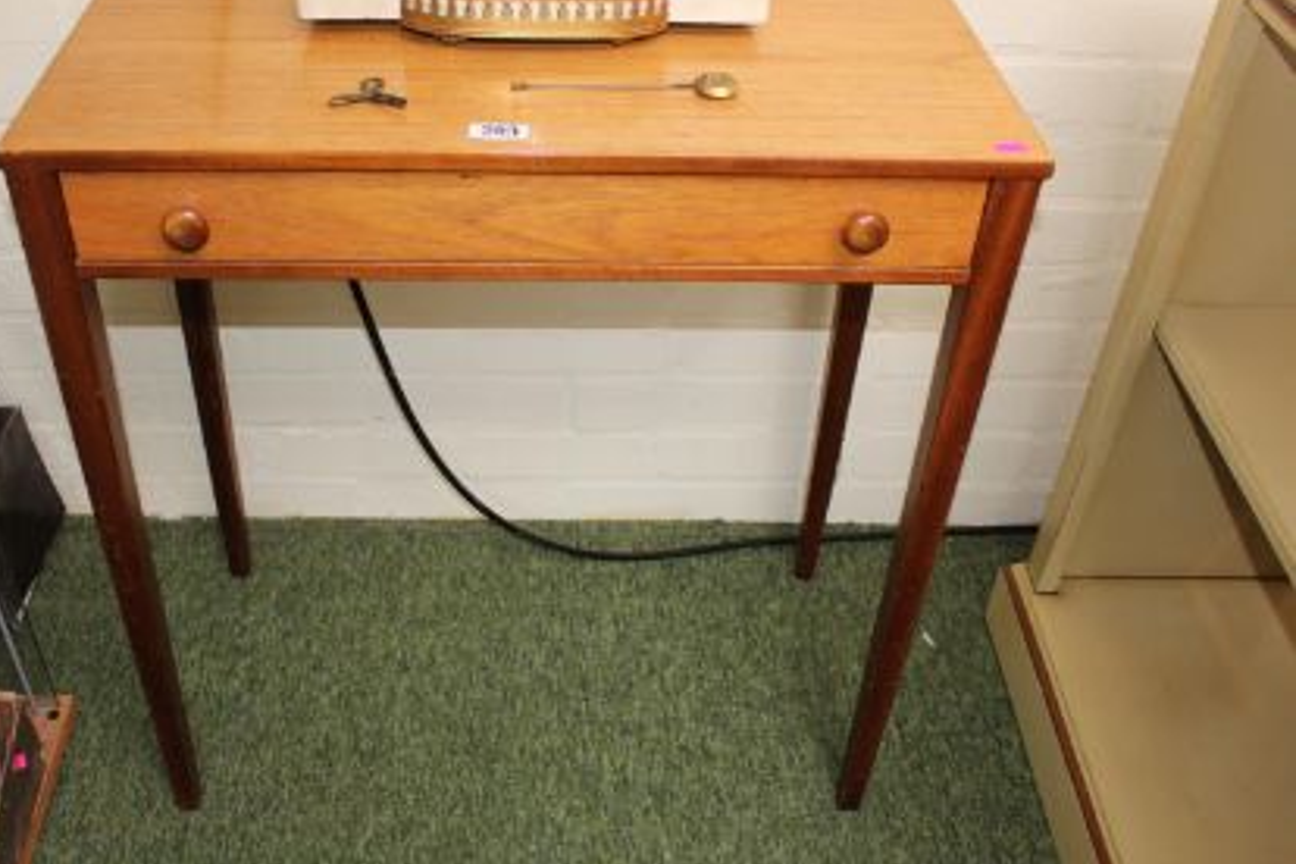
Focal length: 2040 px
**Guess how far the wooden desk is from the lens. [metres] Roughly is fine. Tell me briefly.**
About 1.4 metres from the camera.

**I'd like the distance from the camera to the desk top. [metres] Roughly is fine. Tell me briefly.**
Somewhere near 1.4 metres.

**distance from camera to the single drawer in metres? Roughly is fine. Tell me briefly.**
1.4 metres.

